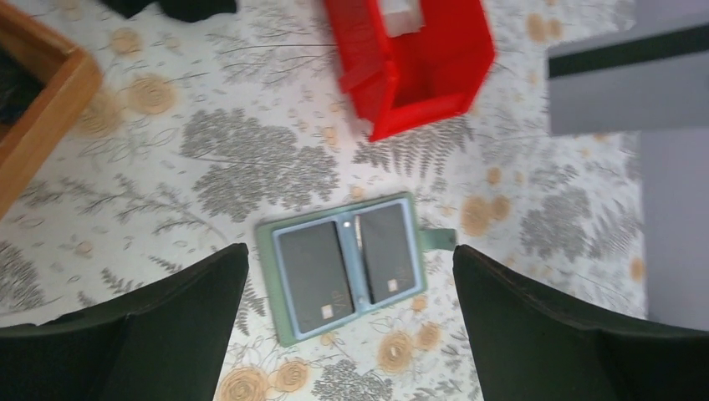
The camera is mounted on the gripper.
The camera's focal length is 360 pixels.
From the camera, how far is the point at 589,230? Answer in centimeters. 50.9 centimeters
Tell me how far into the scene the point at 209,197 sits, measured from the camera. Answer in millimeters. 276 millimeters
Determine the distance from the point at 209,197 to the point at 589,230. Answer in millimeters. 504 millimeters
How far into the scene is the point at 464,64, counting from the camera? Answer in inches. 13.5 inches
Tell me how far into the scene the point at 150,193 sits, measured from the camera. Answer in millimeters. 258 millimeters
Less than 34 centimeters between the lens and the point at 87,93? yep
